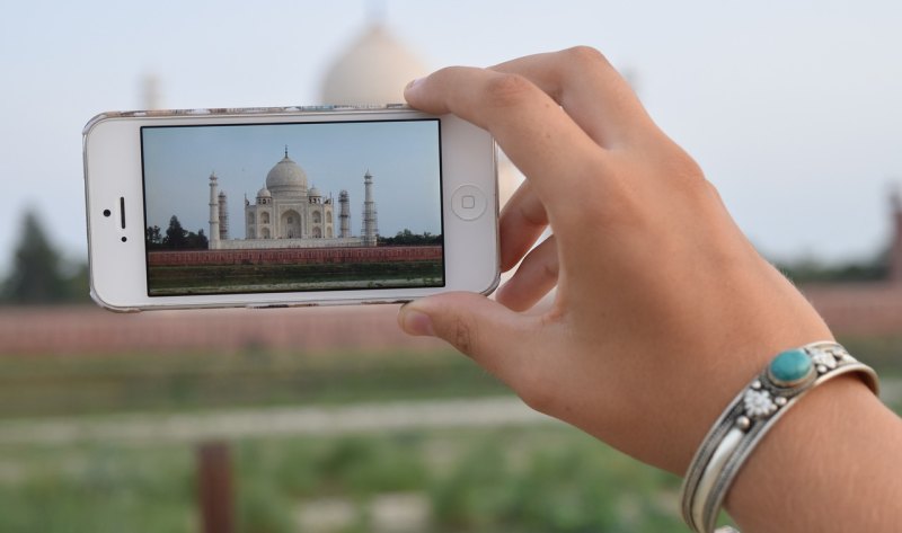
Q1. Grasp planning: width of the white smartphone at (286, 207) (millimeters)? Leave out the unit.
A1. 58

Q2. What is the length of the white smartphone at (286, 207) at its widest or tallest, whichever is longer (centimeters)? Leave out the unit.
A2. 12

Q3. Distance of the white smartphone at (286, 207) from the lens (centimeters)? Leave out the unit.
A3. 50

